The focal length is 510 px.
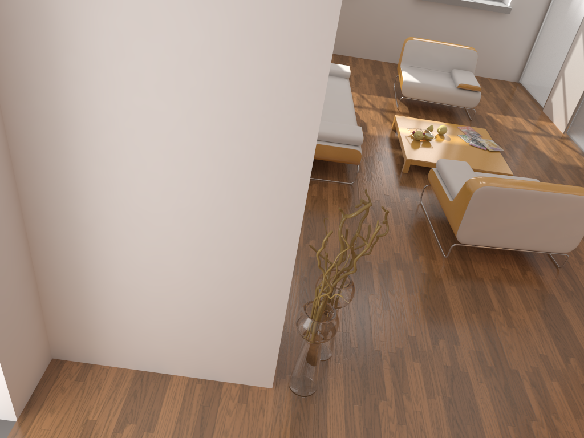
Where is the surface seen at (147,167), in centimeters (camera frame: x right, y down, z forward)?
(-54, -19, 189)

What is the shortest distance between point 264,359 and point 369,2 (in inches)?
237

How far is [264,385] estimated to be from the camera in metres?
2.57

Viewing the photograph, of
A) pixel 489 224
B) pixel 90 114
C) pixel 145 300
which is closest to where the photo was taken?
pixel 90 114

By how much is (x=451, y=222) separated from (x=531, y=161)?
7.44 feet

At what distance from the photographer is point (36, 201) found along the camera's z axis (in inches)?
78.9

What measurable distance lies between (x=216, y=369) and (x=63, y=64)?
61.6 inches

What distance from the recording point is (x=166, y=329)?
2.38 meters

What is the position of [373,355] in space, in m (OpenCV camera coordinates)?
(0.46, 0.77, 2.85)

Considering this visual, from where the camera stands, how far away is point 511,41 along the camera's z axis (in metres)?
7.24

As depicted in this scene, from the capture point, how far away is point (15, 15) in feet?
5.25

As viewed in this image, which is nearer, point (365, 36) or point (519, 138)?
point (519, 138)

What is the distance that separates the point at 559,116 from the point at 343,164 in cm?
330

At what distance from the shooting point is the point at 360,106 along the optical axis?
5.92 meters

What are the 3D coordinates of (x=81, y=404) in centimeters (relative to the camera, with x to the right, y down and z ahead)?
(-98, 87, 237)

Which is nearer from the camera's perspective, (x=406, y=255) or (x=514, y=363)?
(x=514, y=363)

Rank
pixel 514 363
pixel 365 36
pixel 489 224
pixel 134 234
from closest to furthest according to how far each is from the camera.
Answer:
1. pixel 134 234
2. pixel 514 363
3. pixel 489 224
4. pixel 365 36

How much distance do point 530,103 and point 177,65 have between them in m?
6.40

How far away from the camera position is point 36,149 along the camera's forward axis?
1871mm

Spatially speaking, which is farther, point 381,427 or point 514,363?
point 514,363

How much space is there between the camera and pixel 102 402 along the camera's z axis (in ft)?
7.84

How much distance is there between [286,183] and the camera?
1891 millimetres

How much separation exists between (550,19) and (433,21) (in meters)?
1.54
